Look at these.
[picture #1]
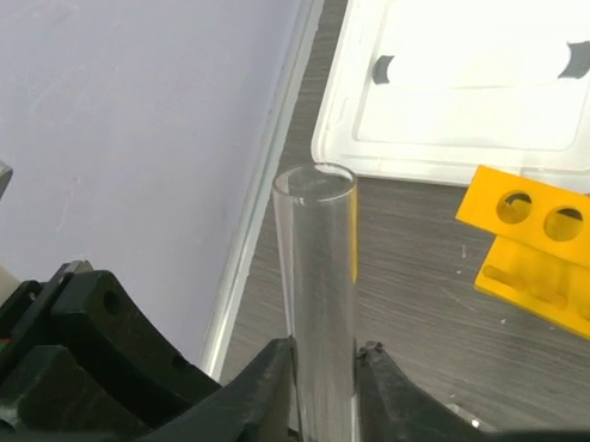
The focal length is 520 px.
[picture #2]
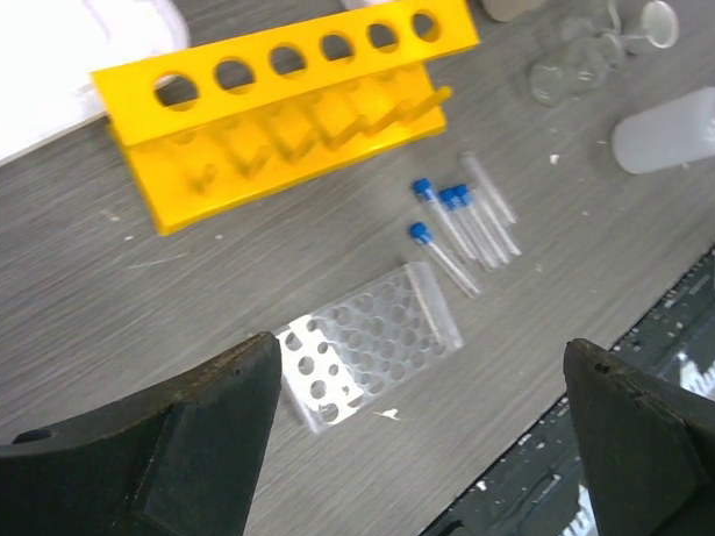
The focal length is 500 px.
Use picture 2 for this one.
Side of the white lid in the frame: left.
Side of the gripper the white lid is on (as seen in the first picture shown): right
